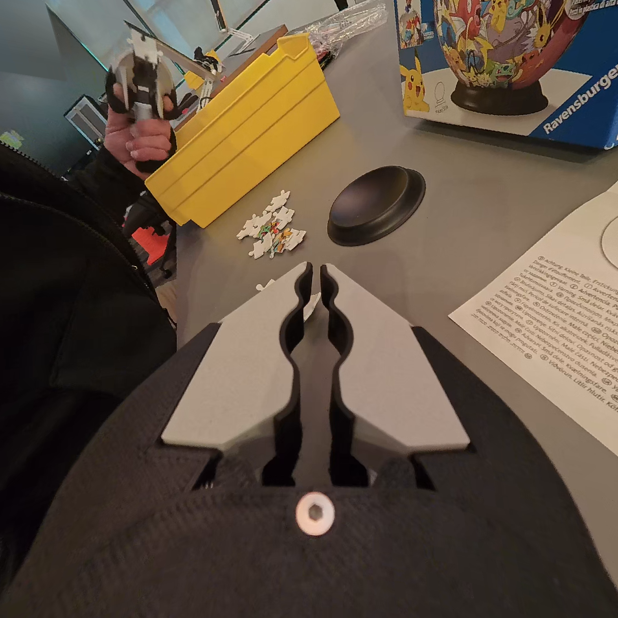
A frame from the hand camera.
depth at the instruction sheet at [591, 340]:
131 mm
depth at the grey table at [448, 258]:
196 mm
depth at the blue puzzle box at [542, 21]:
158 mm
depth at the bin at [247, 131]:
417 mm
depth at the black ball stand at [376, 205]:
251 mm
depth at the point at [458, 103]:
234 mm
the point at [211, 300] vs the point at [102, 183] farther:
The point at [102, 183]
